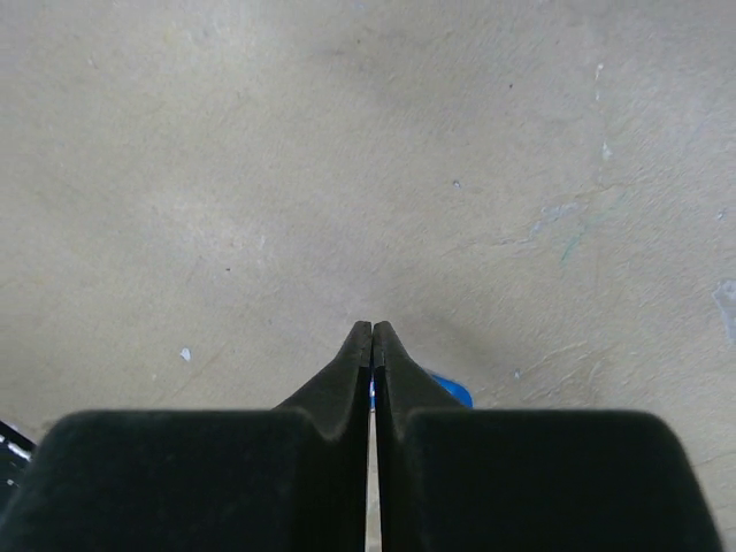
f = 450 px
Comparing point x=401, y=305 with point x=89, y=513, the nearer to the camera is point x=89, y=513.
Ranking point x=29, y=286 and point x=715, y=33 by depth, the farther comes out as point x=29, y=286.
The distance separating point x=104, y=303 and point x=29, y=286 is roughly 0.039 m.
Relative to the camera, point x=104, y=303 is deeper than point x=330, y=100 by 0.036 m.
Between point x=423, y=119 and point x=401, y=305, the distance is 0.072 m.
